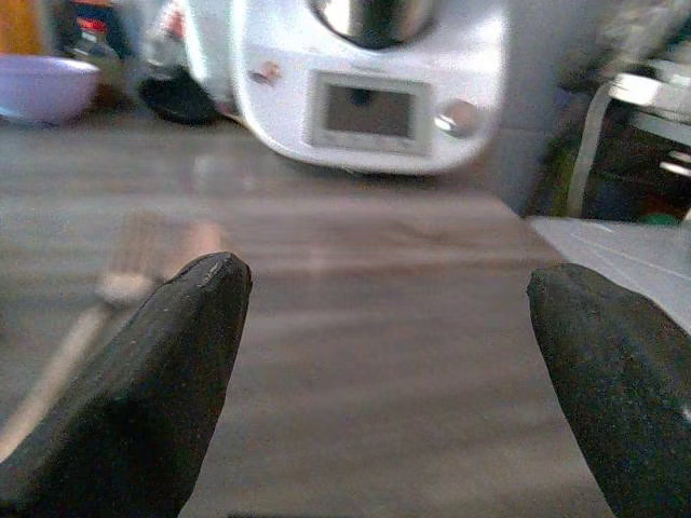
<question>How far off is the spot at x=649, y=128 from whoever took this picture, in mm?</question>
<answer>533</answer>
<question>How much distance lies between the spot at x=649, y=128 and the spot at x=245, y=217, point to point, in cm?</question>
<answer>50.3</answer>
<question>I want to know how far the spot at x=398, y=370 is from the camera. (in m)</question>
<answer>0.212</answer>
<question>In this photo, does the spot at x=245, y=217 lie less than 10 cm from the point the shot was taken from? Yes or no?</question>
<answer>No</answer>
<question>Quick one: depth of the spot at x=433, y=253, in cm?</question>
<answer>32.8</answer>
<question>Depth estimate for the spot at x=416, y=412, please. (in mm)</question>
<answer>190</answer>
